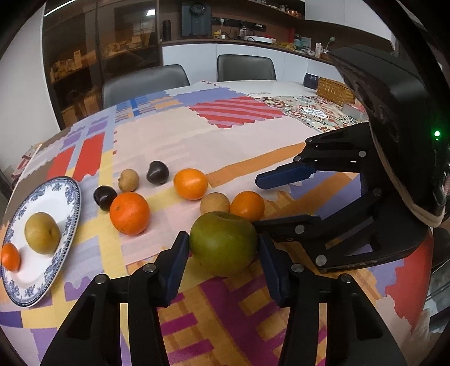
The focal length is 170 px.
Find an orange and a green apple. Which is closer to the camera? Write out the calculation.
Orange: at (128, 210), depth ≈ 13.3 cm
Green apple: at (222, 239), depth ≈ 10.2 cm
Depths: 10.2 < 13.3
Closer to the camera: green apple
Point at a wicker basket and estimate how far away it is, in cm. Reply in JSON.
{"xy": [336, 92], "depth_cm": 53.6}
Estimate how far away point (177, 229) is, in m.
0.158
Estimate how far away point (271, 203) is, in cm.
18.1
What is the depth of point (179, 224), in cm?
16.2
